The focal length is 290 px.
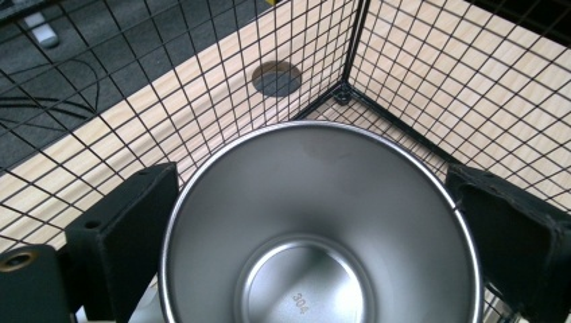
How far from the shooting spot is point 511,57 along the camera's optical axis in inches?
12.16

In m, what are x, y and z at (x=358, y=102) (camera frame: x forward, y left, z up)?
(0.274, -0.069, 0.055)

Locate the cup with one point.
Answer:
(322, 228)

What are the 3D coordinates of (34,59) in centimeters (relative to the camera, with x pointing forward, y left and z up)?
(118.5, 102.7, 41.7)

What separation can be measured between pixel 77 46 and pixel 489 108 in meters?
1.50

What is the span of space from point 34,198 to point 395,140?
29.6 centimetres

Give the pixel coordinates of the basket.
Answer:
[416, 74]

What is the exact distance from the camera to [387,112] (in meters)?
0.26

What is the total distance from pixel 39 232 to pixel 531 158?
1.299ft

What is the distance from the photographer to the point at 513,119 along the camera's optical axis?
266 mm

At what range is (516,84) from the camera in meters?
0.29

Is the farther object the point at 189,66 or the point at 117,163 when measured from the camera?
the point at 189,66

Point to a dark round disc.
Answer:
(278, 77)

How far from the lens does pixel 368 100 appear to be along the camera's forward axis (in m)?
0.27

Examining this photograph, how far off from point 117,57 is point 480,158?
135.0 centimetres

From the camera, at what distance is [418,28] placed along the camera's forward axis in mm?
335

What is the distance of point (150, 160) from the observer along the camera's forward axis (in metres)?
0.24

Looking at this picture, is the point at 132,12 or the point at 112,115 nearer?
the point at 112,115

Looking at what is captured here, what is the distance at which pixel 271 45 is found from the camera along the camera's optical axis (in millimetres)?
316

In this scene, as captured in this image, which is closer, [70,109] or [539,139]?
[539,139]
